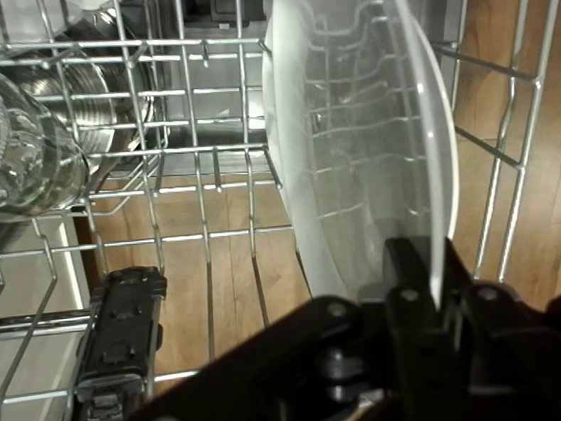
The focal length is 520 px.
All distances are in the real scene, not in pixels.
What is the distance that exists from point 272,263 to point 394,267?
1023mm

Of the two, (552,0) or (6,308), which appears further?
(6,308)

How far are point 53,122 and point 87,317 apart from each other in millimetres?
204

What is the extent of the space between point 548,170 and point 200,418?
1.228 m

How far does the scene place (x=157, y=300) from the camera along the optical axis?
426 millimetres

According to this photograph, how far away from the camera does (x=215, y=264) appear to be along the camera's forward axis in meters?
1.153

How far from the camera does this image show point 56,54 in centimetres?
38.4

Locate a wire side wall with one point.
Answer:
[510, 130]

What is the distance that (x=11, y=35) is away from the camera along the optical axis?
0.408m

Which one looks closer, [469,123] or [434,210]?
[434,210]

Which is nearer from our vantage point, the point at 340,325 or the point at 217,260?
the point at 340,325

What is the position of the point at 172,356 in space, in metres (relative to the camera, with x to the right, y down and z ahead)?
(-0.254, 0.348, 1.266)

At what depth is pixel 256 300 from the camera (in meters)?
1.194

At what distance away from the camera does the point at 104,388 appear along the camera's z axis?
1.099 feet

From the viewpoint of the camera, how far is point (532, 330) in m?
0.101

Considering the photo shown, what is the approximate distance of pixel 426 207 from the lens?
0.152m

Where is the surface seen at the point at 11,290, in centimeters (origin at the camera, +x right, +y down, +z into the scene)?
(-33.7, 10.2, 69.0)

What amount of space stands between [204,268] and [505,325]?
1085mm
